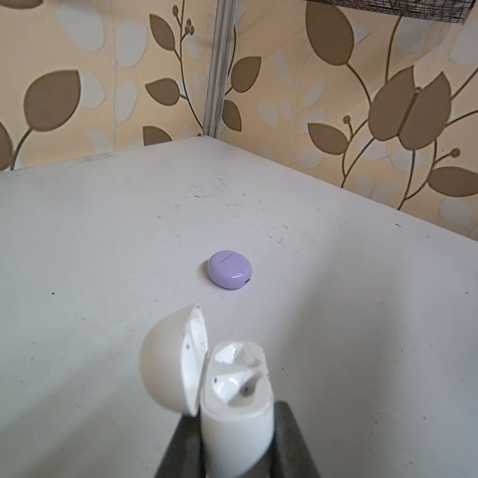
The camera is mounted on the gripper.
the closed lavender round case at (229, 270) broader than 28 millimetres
Yep.
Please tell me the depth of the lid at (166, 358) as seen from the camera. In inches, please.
3.2 inches.
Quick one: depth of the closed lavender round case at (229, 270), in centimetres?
30.8 centimetres.
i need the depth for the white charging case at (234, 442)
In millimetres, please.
72 millimetres.
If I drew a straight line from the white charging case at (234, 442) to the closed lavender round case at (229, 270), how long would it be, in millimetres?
238 millimetres.
